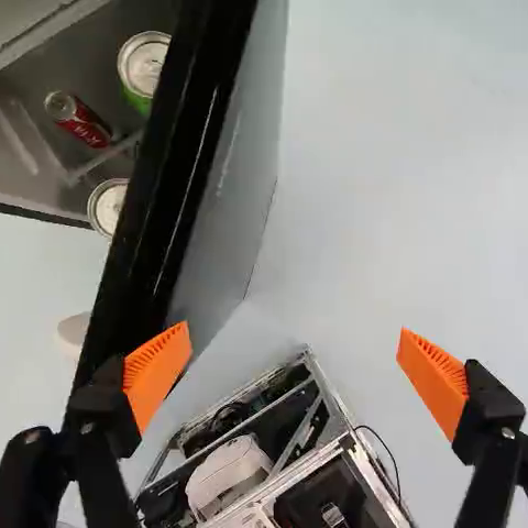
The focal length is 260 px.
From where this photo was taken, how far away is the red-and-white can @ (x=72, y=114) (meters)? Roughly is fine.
Around 0.41m.
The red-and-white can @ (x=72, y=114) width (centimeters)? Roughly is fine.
Around 5cm.
